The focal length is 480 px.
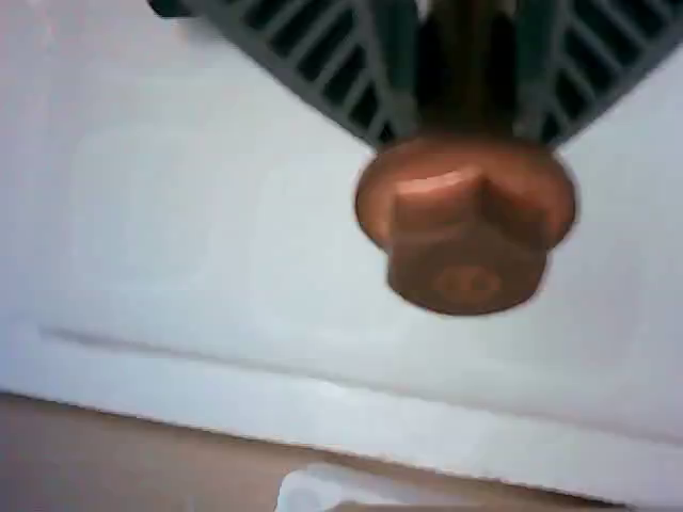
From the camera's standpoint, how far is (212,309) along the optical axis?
10.81 inches

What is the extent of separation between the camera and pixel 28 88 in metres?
0.263

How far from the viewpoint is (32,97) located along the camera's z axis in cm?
26.3

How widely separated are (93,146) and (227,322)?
12.3 cm

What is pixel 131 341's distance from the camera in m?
0.270

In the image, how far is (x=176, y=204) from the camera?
0.906 feet

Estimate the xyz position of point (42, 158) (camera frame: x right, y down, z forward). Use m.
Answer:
(-0.163, -0.053, 0.264)

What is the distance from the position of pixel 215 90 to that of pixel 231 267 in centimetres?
10.2

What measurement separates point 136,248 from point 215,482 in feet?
0.453

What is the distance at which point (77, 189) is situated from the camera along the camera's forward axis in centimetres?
26.7

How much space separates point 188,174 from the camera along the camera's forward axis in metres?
0.278

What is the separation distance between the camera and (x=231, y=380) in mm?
272

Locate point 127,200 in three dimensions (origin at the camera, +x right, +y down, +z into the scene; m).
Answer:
(-0.120, -0.032, 0.272)

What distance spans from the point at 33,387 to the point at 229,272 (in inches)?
4.74

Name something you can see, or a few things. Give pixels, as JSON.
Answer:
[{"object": "copper bolt", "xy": [464, 224]}]
